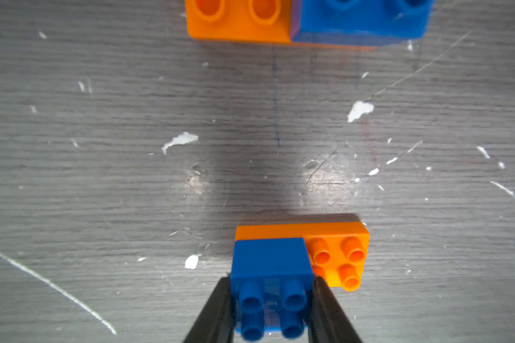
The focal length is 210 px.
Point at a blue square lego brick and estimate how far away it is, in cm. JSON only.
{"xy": [271, 271], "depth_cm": 7.5}
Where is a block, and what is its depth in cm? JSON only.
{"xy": [233, 15], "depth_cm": 6.3}
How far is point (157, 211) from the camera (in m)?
0.091
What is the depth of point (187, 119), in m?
0.077
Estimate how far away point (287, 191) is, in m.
0.089
